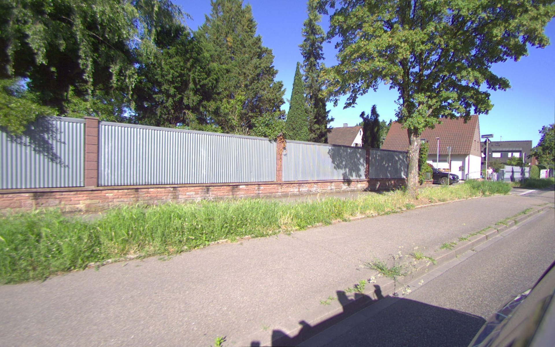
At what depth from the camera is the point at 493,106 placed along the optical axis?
435 inches

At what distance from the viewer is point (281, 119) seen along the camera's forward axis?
11.4 m

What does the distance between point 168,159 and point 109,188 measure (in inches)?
66.1

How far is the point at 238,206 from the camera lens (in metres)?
6.32

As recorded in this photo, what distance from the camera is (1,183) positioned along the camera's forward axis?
602cm

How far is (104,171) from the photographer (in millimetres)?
7277

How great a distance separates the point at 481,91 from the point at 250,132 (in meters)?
8.31

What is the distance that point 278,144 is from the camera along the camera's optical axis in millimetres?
10959

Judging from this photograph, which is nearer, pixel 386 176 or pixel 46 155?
pixel 46 155

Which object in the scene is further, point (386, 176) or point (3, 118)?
point (386, 176)

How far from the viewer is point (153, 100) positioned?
33.7 ft

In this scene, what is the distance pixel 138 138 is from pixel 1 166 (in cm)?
276

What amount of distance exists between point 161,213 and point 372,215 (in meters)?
5.46

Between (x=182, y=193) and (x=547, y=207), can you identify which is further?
(x=547, y=207)

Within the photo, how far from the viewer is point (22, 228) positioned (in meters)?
3.92

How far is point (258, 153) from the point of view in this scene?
33.8 feet

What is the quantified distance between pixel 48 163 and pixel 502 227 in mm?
11043

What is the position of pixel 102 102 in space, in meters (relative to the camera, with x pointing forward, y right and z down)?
(24.58, -14.69, -5.56)

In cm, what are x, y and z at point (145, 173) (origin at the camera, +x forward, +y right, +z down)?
(787, -352, 10)

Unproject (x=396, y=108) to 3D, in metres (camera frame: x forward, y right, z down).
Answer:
(11.50, 4.92, -2.39)

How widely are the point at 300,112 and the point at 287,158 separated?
2.43 m

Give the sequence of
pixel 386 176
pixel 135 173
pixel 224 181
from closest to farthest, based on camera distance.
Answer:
pixel 135 173 < pixel 224 181 < pixel 386 176

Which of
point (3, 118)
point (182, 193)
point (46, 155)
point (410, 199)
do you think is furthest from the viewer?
point (410, 199)
